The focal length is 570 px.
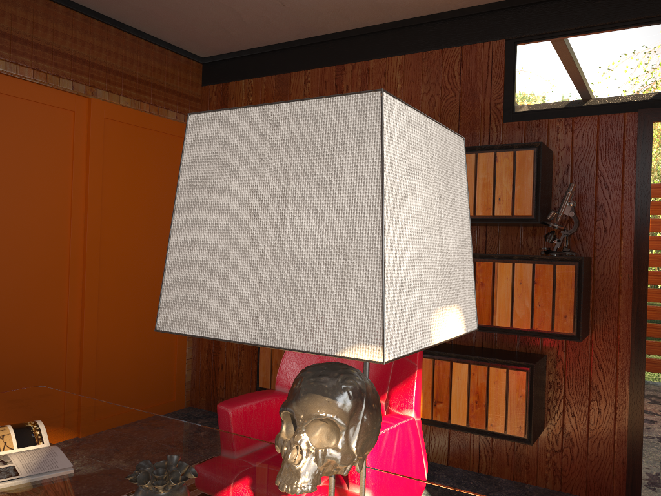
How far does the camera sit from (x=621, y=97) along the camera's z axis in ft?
9.32

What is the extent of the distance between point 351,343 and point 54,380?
329cm

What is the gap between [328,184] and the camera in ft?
1.99

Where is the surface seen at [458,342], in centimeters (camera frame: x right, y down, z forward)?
(72, 53, 322)

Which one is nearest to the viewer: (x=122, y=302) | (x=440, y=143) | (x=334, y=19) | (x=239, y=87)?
(x=440, y=143)

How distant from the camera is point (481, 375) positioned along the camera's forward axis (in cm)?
283

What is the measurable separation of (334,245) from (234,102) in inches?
146

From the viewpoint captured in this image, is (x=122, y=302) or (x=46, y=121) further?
(x=122, y=302)

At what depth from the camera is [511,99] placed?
3.10 meters

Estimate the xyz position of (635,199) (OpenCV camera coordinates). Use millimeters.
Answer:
(1478, -236, 2774)

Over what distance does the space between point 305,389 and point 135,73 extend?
3475 millimetres

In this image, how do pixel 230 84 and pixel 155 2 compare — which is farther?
pixel 230 84

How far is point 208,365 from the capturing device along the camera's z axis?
416cm

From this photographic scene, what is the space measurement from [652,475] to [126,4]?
158 inches

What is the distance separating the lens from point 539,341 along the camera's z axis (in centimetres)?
300

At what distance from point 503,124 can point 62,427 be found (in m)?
2.54

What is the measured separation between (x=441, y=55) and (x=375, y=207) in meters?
2.98

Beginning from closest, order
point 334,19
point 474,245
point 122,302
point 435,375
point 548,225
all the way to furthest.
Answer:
1. point 548,225
2. point 435,375
3. point 474,245
4. point 334,19
5. point 122,302

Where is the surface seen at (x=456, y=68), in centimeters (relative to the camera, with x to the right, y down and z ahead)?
(72, -102, 325)

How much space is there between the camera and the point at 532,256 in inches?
108

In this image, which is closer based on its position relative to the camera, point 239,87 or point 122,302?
point 122,302

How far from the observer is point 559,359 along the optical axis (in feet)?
9.66

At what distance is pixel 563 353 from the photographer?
116 inches
